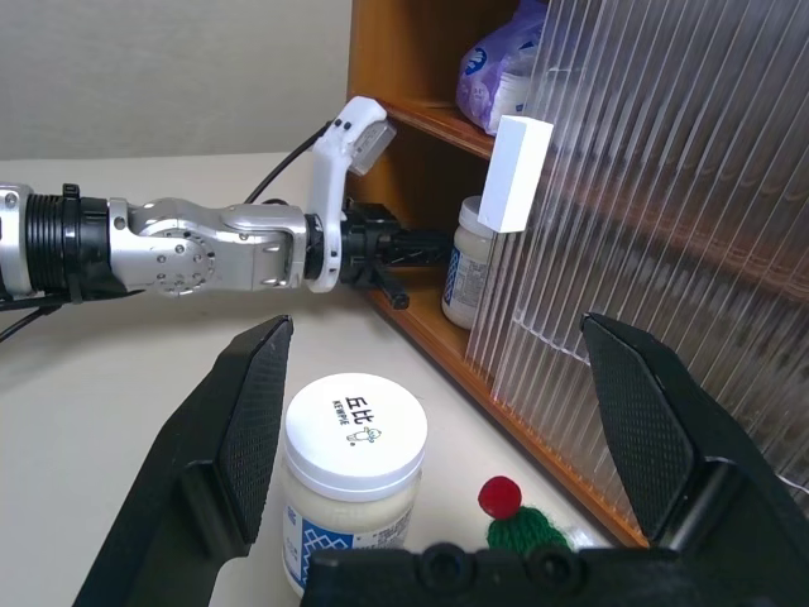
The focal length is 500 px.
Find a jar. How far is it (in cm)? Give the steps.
Location: (355, 429)
Edges: (281, 478), (416, 492)
Size in pixels = sqrt((416 - 281)**2 + (492 - 478)**2) = 136 px
Actual size ~ 5.0 cm
Depth = focal length * actual size / size in pixels = 500 * 5.0 / 136 = 18.4 cm
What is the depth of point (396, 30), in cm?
36.6
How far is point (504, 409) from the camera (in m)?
0.301
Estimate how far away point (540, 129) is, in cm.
23.5
